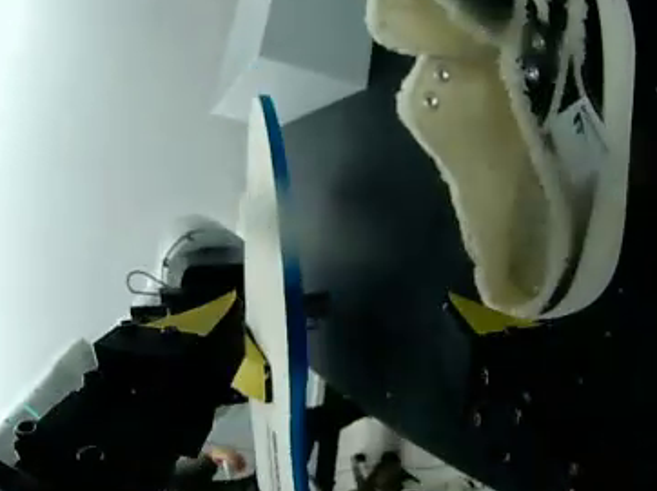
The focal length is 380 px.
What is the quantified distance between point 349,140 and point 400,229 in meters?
0.162

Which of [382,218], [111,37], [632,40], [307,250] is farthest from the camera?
[111,37]

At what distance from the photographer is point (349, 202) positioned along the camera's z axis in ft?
1.482

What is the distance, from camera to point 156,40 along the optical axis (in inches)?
52.86

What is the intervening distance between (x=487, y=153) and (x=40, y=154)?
163.4 cm

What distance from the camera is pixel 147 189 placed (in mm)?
1413

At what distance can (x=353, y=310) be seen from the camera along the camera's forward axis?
425 millimetres

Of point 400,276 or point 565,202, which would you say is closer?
point 565,202

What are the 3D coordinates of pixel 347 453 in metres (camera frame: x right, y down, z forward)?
(0.083, 1.097, 1.787)

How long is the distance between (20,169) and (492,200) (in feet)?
5.500

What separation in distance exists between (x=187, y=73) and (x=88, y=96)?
1.472ft

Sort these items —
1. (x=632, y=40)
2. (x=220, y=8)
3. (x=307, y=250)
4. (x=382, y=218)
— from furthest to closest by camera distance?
(x=220, y=8) > (x=307, y=250) > (x=382, y=218) > (x=632, y=40)

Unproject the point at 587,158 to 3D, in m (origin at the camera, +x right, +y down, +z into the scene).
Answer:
(0.121, -0.035, 0.147)

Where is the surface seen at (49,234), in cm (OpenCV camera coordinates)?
(-112.0, 2.1, 126.0)

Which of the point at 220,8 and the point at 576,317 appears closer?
the point at 576,317

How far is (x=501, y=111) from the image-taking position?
0.652ft

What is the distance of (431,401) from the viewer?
29.7cm

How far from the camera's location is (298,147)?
0.625m

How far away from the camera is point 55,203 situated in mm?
1260

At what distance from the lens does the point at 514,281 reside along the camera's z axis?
8.21 inches

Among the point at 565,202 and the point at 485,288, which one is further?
the point at 485,288

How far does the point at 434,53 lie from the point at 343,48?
27.4 cm

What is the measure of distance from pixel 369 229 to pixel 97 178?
4.426ft
